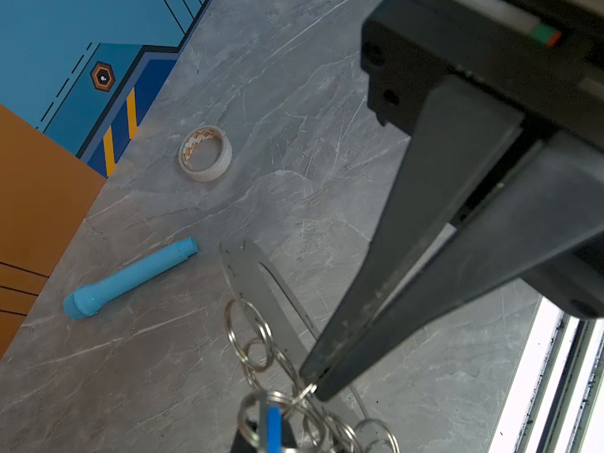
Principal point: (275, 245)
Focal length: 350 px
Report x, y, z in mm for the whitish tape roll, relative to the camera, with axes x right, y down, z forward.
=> (-102, -184, 614)
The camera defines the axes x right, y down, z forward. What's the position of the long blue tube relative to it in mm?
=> (-285, 89, 546)
